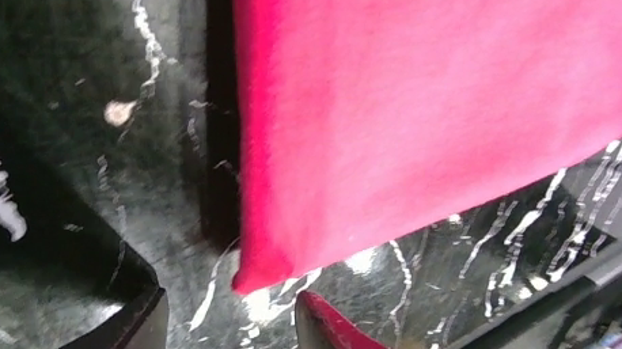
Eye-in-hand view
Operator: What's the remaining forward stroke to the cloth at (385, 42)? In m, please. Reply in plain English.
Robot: The approach-axis offset between the TCP and the cloth at (385, 42) is 0.032 meters.
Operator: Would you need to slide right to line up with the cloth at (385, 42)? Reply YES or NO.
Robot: YES
